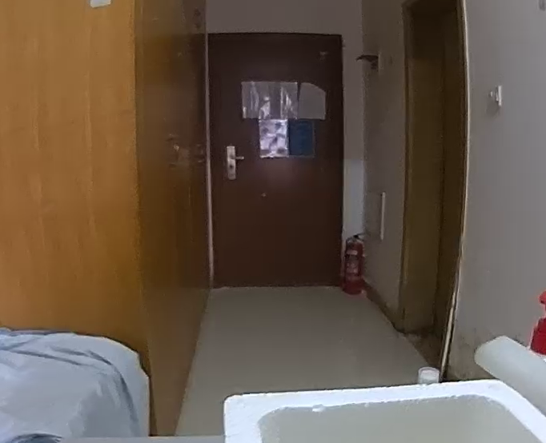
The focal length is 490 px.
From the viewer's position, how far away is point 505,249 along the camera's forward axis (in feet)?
5.64

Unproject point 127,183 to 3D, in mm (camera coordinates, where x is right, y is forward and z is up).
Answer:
(-391, 1306, 113)

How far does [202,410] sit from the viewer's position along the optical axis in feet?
6.43

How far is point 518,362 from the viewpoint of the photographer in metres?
0.16

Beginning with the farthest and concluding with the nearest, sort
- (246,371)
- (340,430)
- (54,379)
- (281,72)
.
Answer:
(281,72) → (246,371) → (54,379) → (340,430)

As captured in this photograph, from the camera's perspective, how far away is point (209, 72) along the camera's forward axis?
146.44 inches

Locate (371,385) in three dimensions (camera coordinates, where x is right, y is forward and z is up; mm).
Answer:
(473, 2212, -761)

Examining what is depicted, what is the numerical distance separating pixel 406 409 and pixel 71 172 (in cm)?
123.5

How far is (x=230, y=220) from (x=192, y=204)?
45.44 inches

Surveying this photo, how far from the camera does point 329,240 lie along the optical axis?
3934 millimetres

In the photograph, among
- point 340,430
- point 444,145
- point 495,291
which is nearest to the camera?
point 340,430

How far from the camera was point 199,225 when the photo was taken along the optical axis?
3095 mm

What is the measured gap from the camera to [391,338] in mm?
2826

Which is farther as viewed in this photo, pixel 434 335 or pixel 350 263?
pixel 350 263

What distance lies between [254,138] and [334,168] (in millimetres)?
660

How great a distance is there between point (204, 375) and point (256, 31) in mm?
2671

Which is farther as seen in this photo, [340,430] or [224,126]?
[224,126]

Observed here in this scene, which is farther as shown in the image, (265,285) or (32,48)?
(265,285)

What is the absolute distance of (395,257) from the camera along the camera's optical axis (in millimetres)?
3058

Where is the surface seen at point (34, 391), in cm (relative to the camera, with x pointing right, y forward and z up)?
(-58.2, 104.5, -39.1)

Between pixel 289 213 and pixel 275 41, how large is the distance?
1379mm

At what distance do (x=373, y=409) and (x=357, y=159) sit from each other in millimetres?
3710

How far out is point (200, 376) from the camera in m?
2.30
